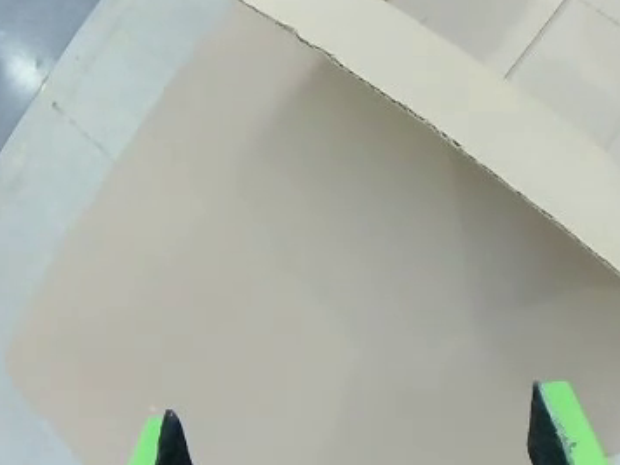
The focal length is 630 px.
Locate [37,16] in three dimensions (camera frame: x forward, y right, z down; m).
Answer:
(1.862, -0.895, -0.711)

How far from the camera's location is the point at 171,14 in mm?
1677

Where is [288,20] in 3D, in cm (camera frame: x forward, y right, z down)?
(31.1, -1.1, -10.9)

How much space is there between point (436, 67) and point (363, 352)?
24.1cm

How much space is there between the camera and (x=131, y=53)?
170.6cm

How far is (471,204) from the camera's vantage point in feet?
1.56

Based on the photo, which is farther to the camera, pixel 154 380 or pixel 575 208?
pixel 154 380

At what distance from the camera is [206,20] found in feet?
5.36

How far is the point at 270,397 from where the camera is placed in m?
0.51

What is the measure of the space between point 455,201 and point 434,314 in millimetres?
89

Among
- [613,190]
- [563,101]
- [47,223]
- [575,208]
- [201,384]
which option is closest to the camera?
[575,208]

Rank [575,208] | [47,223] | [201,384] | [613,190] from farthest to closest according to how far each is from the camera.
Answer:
1. [47,223]
2. [201,384]
3. [613,190]
4. [575,208]

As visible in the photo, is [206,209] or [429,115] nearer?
[429,115]

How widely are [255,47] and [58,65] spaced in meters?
1.49

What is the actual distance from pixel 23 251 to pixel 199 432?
1.45 metres

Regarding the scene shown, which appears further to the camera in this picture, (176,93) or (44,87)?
(44,87)

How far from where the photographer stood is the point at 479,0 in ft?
1.59

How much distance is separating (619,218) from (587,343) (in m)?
0.18

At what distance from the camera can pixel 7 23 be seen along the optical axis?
1906 millimetres

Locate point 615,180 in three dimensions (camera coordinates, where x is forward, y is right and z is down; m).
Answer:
(0.328, 0.173, -0.029)

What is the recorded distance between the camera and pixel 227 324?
0.53 m

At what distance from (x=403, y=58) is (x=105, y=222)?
36.3 cm

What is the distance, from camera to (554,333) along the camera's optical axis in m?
0.44
